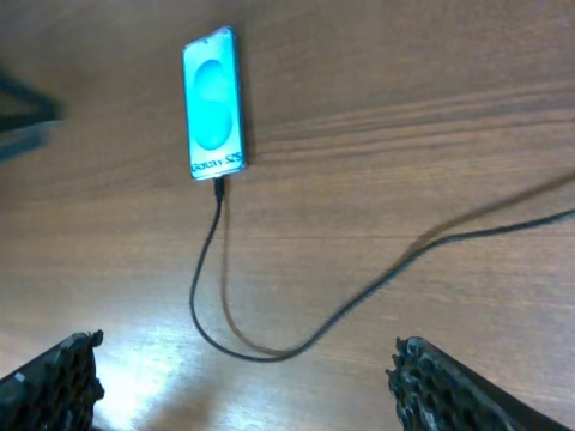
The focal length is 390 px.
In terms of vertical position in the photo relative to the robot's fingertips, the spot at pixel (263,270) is further up.
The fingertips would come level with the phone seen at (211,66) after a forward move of 36 centimetres.
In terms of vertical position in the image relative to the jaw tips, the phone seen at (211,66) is further up.
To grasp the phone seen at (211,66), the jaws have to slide left.
